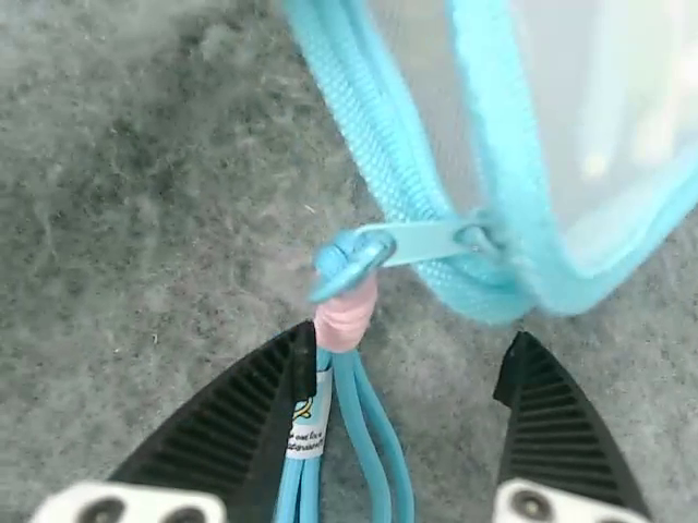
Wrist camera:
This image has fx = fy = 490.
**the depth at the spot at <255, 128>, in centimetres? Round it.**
16 centimetres

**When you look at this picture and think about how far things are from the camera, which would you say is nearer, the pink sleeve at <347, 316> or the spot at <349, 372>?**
The pink sleeve at <347, 316>

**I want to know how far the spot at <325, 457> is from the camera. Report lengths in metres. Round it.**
0.16 metres

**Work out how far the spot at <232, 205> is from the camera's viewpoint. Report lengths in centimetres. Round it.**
15 centimetres

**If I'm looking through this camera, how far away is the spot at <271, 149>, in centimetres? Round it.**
16 centimetres

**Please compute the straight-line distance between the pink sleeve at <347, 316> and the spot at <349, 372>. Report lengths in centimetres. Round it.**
3 centimetres

